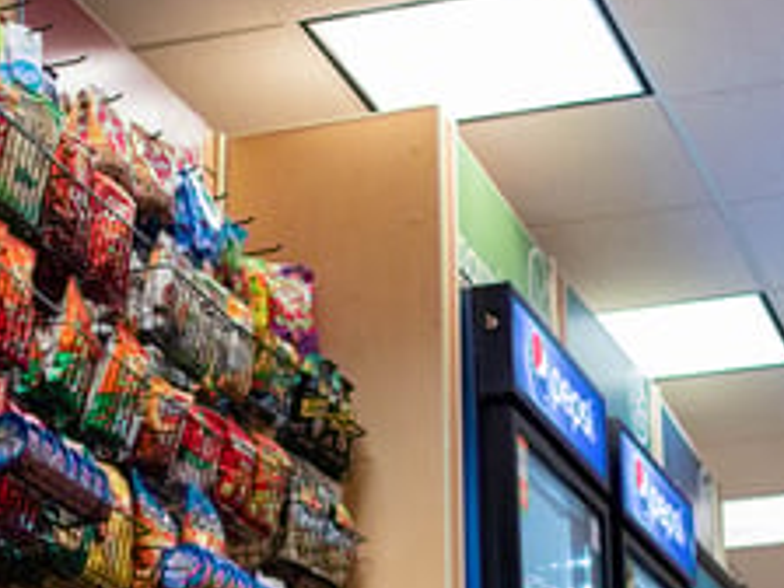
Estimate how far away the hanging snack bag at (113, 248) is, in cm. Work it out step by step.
Endpoints: (114, 179), (105, 304)
Actual size ≈ 23.2 cm
Apparent size = √((114 − 105)² + (304 − 179)²) = 125 px
Focal length ≈ 2430 px
Distance from the camera = focal length × actual size / apparent size = 2430 × 23.2 / 125 = 451.0 cm
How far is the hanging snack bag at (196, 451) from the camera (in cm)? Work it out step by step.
Endpoints: (209, 408), (193, 484)
Actual size ≈ 15.5 cm
Apparent size = √((209 − 193)² + (484 − 408)²) = 78 px
Distance from the camera = focal length × actual size / apparent size = 2430 × 15.5 / 78 = 482.9 cm
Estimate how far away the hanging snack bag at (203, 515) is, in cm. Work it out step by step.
Endpoints: (187, 485), (224, 555)
Actual size ≈ 15.7 cm
Apparent size = √((224 − 187)² + (555 − 485)²) = 79 px
Distance from the camera = focal length × actual size / apparent size = 2430 × 15.7 / 79 = 482.9 cm
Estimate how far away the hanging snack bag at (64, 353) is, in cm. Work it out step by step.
Endpoints: (78, 286), (36, 412)
Actual size ≈ 23.7 cm
Apparent size = √((78 − 36)² + (412 − 286)²) = 133 px
Distance from the camera = focal length × actual size / apparent size = 2430 × 23.7 / 133 = 433.0 cm
